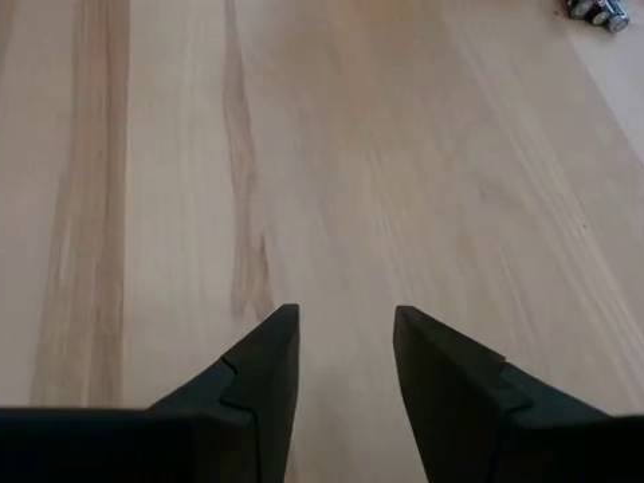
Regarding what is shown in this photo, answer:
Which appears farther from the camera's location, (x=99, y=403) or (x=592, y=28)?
(x=592, y=28)

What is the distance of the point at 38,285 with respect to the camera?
0.126 metres

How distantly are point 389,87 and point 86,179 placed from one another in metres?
0.129

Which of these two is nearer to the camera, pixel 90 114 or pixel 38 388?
pixel 38 388

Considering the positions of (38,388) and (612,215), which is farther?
(612,215)

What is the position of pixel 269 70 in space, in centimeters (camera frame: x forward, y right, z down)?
(18.3, -2.3, -7.2)

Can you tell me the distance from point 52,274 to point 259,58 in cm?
11.9

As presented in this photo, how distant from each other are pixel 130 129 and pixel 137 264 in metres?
0.054

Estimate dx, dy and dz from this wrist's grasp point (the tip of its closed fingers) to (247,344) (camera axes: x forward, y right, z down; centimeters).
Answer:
(-2.9, -2.1, 0.0)

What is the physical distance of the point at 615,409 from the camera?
0.146 m

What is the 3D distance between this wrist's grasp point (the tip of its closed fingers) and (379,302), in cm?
3.8

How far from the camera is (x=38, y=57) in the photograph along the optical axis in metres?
0.163

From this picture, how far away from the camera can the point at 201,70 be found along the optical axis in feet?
0.578

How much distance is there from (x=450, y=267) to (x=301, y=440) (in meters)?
0.078

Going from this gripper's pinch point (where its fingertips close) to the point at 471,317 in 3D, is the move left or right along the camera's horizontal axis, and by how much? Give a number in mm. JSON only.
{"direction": "right", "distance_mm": 44}

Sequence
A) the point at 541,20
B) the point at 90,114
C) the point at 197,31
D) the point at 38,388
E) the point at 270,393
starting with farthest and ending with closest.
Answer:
the point at 541,20 > the point at 197,31 > the point at 90,114 > the point at 38,388 > the point at 270,393

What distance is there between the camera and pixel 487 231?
0.552 feet

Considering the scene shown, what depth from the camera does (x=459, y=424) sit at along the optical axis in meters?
0.071

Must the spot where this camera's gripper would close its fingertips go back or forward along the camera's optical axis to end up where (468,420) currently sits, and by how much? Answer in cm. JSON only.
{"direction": "back", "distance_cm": 4.2}

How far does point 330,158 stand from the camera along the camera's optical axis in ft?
0.554

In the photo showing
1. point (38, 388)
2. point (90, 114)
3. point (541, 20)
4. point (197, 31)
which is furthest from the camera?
point (541, 20)

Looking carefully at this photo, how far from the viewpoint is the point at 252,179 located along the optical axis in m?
0.158

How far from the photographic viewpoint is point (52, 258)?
130 mm

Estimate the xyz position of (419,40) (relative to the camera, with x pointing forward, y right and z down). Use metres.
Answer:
(0.212, 0.047, -0.097)

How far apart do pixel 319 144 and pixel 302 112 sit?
0.017m

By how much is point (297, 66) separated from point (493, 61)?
0.329 feet

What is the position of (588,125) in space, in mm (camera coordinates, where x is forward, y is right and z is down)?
(209, 126, -55)
